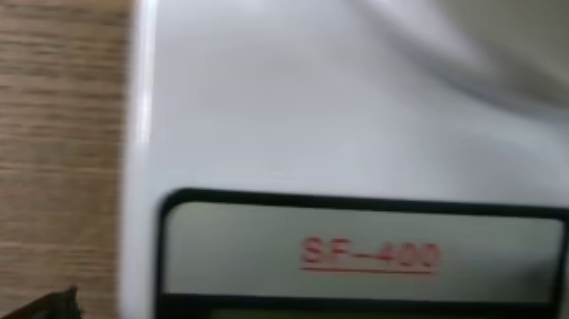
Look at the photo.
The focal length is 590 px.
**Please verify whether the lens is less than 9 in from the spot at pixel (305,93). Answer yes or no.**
Yes

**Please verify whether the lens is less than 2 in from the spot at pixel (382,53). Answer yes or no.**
No

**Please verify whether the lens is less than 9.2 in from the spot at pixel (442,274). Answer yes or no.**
Yes

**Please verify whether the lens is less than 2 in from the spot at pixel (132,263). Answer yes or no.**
No

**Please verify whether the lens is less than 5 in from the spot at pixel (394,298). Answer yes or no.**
Yes

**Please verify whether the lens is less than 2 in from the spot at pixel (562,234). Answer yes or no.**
No

